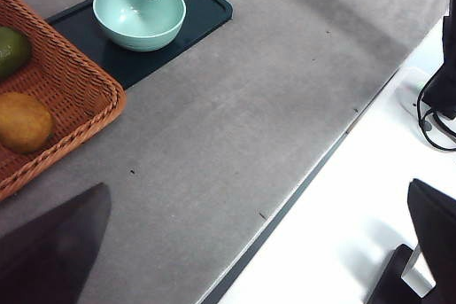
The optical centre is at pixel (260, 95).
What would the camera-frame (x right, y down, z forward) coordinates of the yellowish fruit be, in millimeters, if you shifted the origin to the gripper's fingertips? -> (-251, -1, 296)
